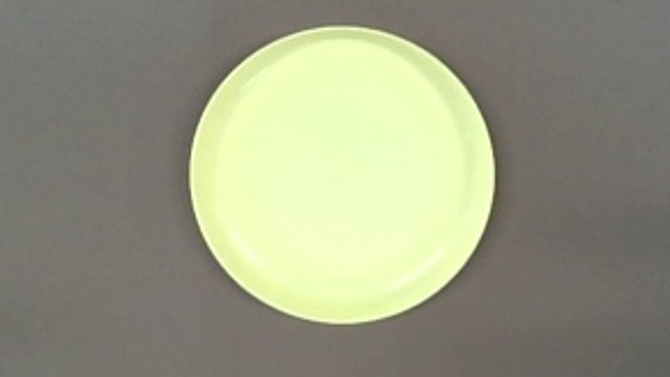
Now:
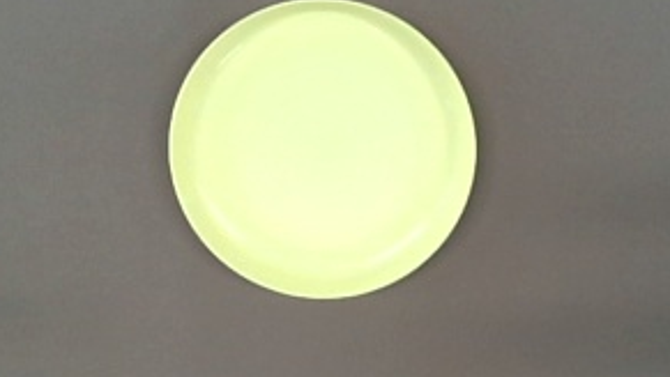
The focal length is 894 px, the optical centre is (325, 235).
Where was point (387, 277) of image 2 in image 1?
[404, 303]
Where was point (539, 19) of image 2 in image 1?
[560, 53]
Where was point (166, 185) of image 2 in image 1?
[186, 207]
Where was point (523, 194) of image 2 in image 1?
[539, 224]
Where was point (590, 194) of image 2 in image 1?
[605, 226]
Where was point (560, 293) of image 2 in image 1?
[573, 323]
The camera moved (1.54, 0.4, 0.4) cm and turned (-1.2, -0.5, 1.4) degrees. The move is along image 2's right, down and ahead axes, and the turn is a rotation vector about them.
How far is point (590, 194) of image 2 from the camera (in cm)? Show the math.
In image 1: (605, 226)
Lens distortion: small
Without the rotation = (605, 226) rotated by (1.2, 0.5, -1.4) degrees = (613, 200)
Parallax in x = 613 − 590 = 23 px
Pixels from centre = 613 − 325 = 288 px
Depth = (focal length × move right − pixels from centre × move ahead) / parallax = (894 × 1.54 − 288 × 0.4) / 23 = (1376.76 − 115.2) / 23 = 1261.56 / 23 = 54.9 cm
